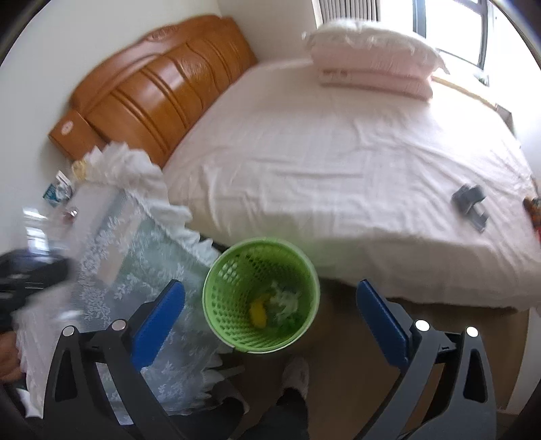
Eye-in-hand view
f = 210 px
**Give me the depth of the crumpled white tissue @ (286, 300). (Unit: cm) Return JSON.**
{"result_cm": 63.1}

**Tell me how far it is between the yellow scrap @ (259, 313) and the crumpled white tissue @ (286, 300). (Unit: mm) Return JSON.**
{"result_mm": 96}

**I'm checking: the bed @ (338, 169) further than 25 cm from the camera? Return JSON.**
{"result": true}

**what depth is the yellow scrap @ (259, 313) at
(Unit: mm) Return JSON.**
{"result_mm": 606}

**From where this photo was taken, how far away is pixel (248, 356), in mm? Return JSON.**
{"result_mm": 820}

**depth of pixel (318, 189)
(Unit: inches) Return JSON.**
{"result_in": 22.5}

